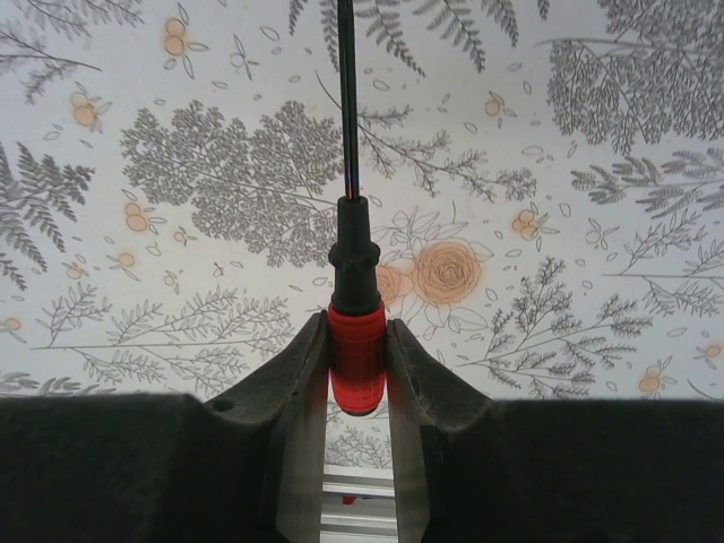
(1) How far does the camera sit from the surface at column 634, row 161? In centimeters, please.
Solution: 23.8
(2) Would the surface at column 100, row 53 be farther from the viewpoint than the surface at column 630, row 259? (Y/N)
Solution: N
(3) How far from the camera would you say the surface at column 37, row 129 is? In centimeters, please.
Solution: 23.3
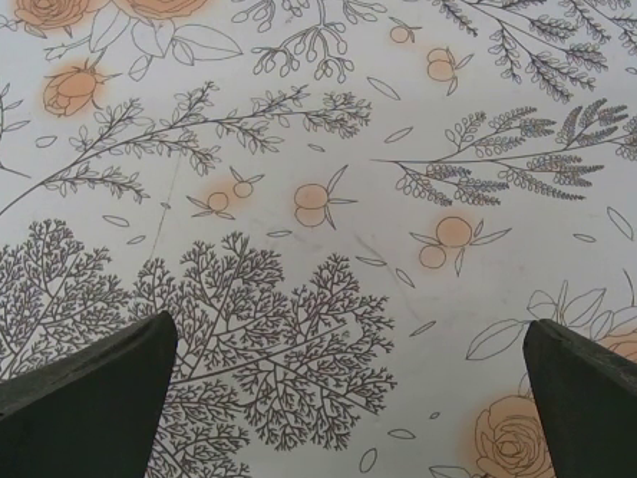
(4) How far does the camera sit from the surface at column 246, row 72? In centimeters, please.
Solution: 20.1
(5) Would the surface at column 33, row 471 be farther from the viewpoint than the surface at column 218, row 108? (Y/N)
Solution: N
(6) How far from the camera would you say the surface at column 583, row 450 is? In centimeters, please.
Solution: 10.6
